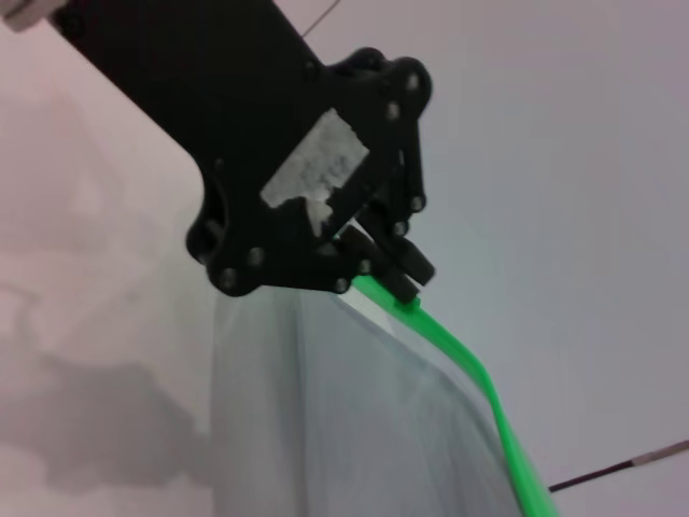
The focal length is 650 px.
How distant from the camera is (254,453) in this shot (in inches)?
13.26

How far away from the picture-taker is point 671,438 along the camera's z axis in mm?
368

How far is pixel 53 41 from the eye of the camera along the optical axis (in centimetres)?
37.3

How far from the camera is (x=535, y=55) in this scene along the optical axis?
445mm

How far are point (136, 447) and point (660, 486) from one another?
28.3 centimetres

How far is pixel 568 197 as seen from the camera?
419mm

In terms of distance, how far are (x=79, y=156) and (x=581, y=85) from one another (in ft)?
1.004

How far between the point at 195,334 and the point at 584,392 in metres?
0.235

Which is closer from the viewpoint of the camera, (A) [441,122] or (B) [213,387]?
(B) [213,387]

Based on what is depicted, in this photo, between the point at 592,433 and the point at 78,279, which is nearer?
the point at 78,279

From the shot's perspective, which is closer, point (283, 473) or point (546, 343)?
point (283, 473)

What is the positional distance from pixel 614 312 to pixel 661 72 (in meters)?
0.145

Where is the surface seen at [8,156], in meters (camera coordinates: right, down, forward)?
(-0.165, -0.050, 0.317)

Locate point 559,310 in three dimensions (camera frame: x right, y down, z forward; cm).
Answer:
(13.2, 3.2, 41.6)

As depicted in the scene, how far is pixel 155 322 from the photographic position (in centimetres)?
33.2

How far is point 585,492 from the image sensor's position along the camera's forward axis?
1.299 ft

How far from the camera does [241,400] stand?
348mm
